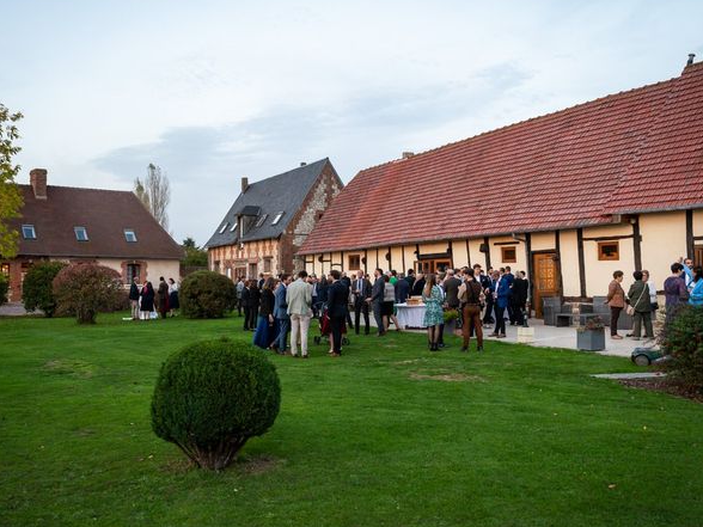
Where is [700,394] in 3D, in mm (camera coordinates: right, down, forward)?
(4802, 1813, 9319)

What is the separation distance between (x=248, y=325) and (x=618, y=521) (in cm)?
1641

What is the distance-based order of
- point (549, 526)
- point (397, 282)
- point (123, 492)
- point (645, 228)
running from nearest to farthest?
1. point (549, 526)
2. point (123, 492)
3. point (645, 228)
4. point (397, 282)

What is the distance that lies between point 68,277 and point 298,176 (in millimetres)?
22225

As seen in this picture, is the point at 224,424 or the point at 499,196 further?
the point at 499,196

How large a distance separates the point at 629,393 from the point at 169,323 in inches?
697

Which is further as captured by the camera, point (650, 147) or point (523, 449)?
point (650, 147)

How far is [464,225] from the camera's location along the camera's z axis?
22907mm

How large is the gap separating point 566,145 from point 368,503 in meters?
19.1

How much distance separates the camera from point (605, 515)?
496cm

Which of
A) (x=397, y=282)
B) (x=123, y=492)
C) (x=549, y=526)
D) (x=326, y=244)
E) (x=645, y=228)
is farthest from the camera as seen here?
(x=326, y=244)

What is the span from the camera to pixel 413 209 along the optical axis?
88.4 feet

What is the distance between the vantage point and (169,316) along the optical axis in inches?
1097

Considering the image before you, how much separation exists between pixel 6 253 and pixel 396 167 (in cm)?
1750

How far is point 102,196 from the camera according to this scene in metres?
45.6

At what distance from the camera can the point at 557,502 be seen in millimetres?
5215

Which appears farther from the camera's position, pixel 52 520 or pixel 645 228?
pixel 645 228

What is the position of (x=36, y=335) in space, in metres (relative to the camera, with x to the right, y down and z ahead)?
(-9.29, 2.12, 19.65)

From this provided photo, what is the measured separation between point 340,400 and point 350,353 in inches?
218

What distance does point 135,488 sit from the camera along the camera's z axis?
5.75 metres

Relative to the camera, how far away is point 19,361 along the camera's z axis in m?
13.5

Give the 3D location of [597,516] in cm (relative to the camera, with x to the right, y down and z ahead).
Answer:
(180, 186, 494)

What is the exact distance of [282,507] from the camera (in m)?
5.21
